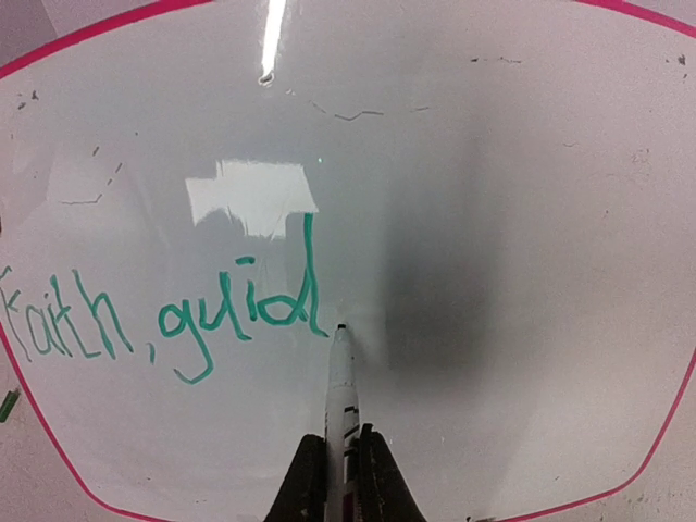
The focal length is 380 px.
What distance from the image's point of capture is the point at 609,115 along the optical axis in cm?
11.4

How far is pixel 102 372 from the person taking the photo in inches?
6.31

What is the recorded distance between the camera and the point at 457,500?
18.5 centimetres

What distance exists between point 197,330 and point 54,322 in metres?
0.085

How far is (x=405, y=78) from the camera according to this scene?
115 mm

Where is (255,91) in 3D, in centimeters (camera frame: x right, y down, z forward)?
(-2.9, -5.9, 11.7)

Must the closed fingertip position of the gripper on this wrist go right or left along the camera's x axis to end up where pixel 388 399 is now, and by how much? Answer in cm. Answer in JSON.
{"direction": "right", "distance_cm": 1.9}

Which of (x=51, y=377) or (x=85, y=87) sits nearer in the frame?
(x=85, y=87)

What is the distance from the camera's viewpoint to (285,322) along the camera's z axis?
146mm

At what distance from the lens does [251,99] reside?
0.118 metres

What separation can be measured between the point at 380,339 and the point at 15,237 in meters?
0.182

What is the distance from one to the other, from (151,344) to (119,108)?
102 mm

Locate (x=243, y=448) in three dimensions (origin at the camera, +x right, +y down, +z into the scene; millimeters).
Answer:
(-49, 95, 172)

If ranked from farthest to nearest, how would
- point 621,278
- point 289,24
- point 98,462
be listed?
point 98,462, point 621,278, point 289,24

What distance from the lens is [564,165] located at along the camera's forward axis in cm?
12.2

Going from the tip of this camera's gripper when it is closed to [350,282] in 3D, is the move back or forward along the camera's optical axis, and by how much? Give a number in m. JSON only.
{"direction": "forward", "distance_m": 0.046}

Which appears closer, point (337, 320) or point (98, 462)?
point (337, 320)

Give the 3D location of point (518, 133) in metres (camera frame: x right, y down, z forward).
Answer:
(0.064, -0.047, 0.119)

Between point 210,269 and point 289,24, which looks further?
point 210,269

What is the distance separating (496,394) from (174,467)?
18.0 centimetres

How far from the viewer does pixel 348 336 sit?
147mm

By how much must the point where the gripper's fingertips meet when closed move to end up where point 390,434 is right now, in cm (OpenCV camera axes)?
(2.2, 3.0, 7.1)

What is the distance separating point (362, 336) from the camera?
14.7cm

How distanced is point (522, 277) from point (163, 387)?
16.8cm

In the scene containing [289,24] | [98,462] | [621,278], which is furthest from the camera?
[98,462]

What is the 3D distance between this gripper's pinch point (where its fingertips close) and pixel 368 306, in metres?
0.060

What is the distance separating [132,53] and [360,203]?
0.105m
